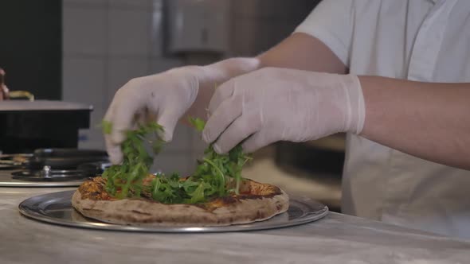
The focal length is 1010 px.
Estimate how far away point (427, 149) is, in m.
1.370
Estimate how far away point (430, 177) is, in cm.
161.5
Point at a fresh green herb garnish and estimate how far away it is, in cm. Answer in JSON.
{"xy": [172, 184], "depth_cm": 123.1}
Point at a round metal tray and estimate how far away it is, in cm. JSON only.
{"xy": [71, 217], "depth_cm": 118.8}
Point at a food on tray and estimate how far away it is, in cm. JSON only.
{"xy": [177, 192], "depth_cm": 124.1}
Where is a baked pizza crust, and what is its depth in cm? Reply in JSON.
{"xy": [182, 214], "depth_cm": 114.2}
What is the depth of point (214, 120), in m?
1.305
